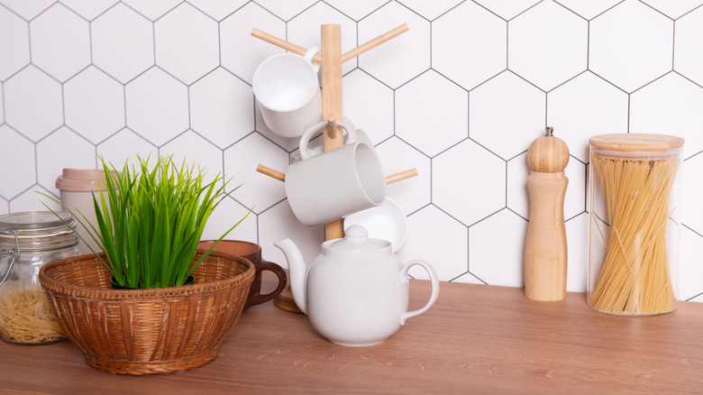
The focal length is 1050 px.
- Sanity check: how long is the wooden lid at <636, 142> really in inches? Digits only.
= 4.1
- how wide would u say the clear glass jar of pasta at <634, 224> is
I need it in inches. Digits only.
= 3.9
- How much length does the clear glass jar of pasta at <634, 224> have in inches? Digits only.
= 7.9
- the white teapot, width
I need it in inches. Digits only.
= 5.9
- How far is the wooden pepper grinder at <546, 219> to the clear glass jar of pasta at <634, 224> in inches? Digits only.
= 4.2
